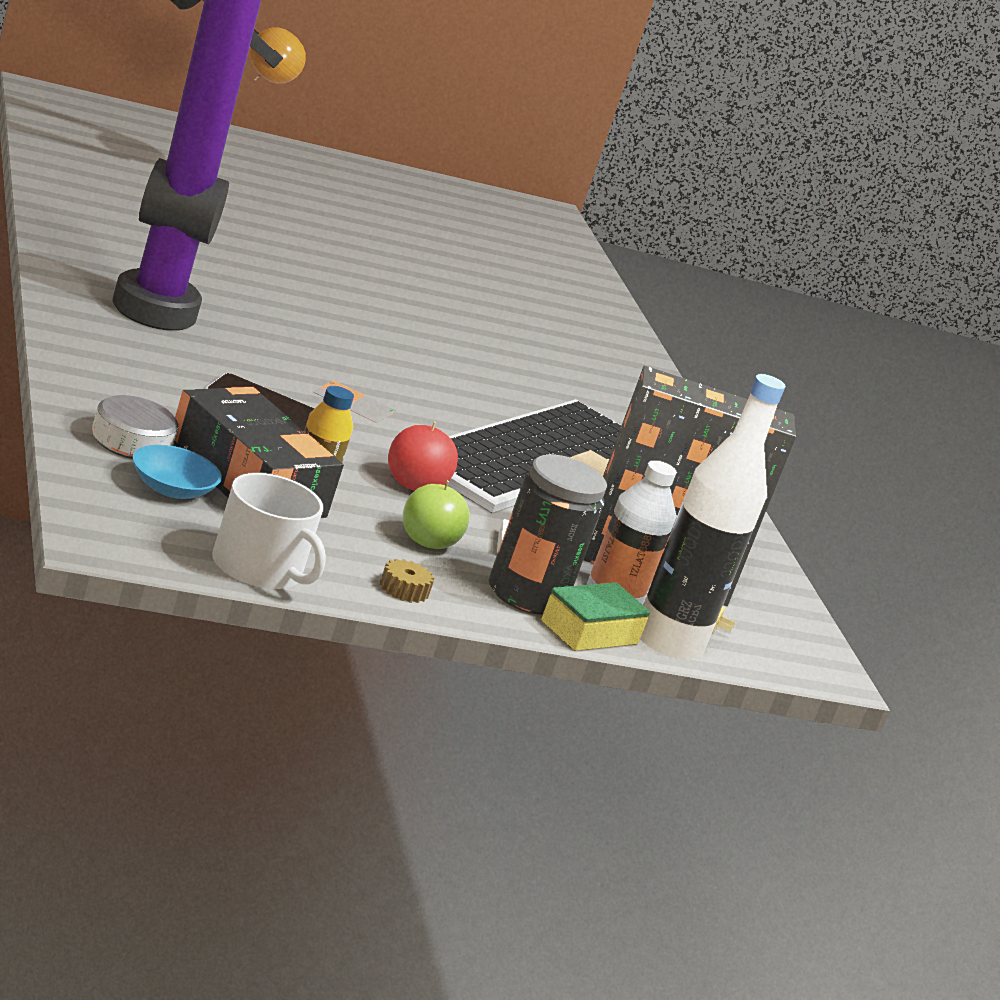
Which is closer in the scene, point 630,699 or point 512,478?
point 512,478

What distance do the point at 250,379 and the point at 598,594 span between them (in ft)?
1.783

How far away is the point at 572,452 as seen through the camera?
281.9 cm

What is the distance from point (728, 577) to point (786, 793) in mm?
1403

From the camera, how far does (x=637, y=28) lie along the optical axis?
11.860ft

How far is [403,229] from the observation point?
3.383m

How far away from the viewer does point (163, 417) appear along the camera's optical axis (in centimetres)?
251.6

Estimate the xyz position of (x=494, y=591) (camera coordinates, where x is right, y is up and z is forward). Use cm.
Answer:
(-0.6, -9.3, 246.6)

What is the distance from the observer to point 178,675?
3.527 m

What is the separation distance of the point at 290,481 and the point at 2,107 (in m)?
1.192

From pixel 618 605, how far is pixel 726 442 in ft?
0.648

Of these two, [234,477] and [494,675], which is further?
[494,675]

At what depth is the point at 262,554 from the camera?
231.5cm

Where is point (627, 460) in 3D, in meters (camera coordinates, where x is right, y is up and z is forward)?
(0.134, 0.042, 2.558)

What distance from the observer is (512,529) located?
2.441 metres

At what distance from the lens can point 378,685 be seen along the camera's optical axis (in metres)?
3.682

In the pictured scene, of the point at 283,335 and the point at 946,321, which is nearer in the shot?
the point at 283,335
